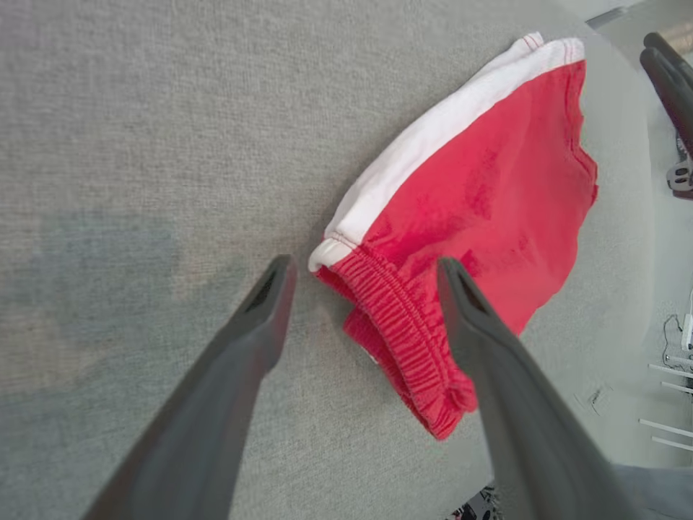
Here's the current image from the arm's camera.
**Question:** What's the straight distance from the point at 374,48 over to the point at 508,94, in cm?
**Answer:** 13.2 centimetres

**Question:** For this image, determine the depth of the point at 258,172. In cm, please.
**Answer:** 16.6 centimetres

**Question:** What's the camera's distance to the point at 374,48, in cm?
**Answer:** 20.8 centimetres

**Question:** Is it the point at 125,287 or the point at 507,417 that's farther from the camera?
**Answer:** the point at 125,287

**Question:** How far is the point at 73,150 from me, looking through this camera, in cm?
**Answer:** 12.7 centimetres

